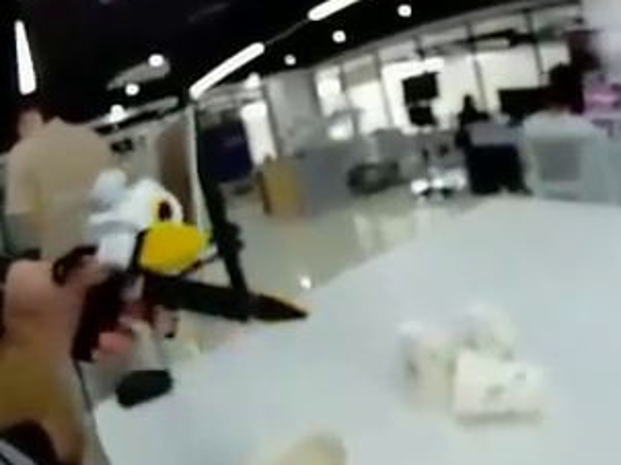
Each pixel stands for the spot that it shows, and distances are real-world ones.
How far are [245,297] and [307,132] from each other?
559.3cm

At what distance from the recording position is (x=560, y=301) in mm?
558

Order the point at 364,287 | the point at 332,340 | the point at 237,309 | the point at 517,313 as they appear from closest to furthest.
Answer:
the point at 237,309 < the point at 517,313 < the point at 332,340 < the point at 364,287

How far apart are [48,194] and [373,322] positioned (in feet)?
3.73

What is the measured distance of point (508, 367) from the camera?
0.36 metres

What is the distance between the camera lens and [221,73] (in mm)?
5707

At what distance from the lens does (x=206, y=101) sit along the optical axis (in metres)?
5.82

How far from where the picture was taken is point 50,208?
1232 millimetres

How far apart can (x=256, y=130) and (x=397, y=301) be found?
17.726ft

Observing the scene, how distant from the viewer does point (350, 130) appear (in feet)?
18.70

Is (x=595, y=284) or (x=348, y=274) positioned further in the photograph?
(x=348, y=274)

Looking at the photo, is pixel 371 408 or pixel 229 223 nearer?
pixel 371 408

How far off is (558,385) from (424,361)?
0.15m

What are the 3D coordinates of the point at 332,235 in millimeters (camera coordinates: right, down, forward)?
(226, 31, 4577)

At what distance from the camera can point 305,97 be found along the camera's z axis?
5.68 metres

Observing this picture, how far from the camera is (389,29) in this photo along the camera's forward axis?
5329mm

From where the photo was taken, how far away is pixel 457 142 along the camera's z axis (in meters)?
5.00

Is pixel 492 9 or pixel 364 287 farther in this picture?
pixel 492 9

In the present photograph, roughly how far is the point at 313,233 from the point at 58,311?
14.850 feet

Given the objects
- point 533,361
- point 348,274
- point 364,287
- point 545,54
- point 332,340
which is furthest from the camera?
point 545,54

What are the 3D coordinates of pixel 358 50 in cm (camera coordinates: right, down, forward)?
(58.5, -245.8, 546.7)

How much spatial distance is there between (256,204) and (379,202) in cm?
170.6

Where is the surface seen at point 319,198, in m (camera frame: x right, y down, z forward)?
(0.117, -0.442, 5.652)
